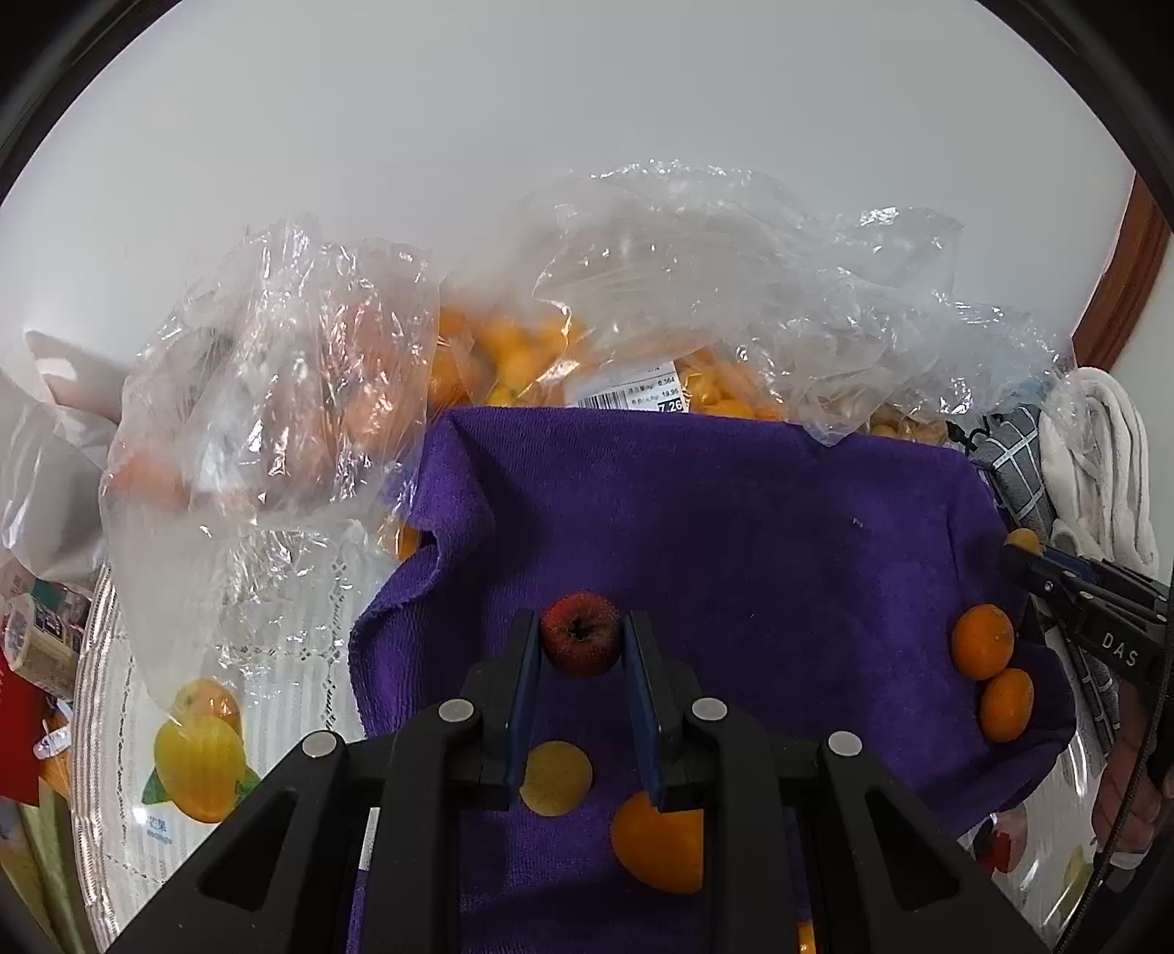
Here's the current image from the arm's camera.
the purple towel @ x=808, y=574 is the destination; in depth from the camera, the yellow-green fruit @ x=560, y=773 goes farther
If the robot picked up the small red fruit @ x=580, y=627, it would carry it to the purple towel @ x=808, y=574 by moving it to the right in the frame.
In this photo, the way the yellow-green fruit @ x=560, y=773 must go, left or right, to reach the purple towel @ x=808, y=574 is right.
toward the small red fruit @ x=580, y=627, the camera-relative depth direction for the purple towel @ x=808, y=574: closer
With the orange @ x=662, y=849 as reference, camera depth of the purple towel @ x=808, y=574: farther.
